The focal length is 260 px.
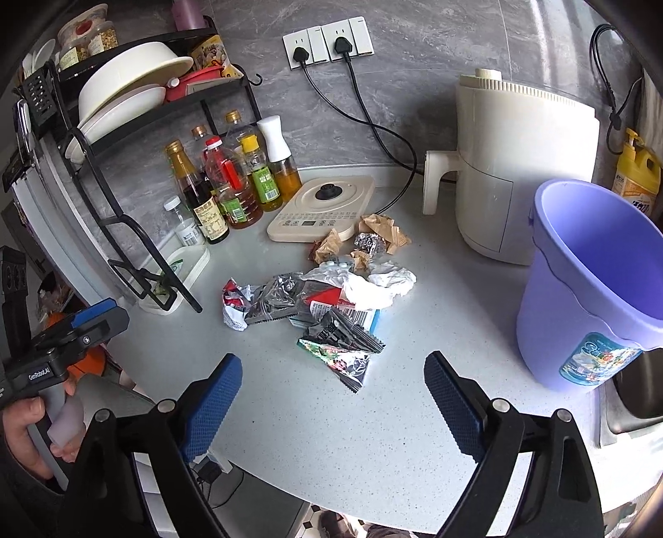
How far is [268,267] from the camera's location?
422 mm

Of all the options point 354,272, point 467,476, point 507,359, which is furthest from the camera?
point 354,272

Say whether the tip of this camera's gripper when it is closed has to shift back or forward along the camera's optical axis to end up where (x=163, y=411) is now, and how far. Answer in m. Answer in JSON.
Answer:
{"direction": "back", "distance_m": 0.067}

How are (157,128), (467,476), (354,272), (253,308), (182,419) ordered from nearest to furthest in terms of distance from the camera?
(182,419) → (467,476) → (253,308) → (354,272) → (157,128)

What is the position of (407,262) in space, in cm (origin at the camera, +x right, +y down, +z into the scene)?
(11.1, -3.0, 35.9)

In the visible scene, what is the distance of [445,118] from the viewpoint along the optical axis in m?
0.38

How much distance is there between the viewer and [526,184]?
0.21 metres

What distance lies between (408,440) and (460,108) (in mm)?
400

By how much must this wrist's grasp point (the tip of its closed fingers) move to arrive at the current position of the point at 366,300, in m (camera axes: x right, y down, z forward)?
(0.034, -0.020, 0.130)

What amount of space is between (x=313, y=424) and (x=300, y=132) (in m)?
0.57

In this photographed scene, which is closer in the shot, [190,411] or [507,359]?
[190,411]

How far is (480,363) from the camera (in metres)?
0.23

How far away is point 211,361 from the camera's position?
0.31m

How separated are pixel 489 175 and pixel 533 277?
0.13 metres

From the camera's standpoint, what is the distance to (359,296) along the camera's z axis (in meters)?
0.26

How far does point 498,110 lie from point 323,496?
1.402 ft

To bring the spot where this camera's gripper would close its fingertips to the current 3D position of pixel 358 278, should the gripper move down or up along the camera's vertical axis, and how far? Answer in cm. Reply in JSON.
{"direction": "up", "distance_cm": 4.2}

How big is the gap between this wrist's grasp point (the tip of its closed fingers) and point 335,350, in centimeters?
13.3

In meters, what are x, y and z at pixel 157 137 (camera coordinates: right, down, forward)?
(-0.398, -0.335, 0.406)

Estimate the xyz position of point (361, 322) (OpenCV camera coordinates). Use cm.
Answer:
(3.1, 4.0, 26.1)

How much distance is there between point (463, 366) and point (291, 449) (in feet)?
0.66

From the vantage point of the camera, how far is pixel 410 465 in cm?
18.4

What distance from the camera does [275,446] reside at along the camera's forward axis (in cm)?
22.2

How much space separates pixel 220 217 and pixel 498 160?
1.710ft

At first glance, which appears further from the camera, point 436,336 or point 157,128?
point 157,128

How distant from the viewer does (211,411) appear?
0.07 metres
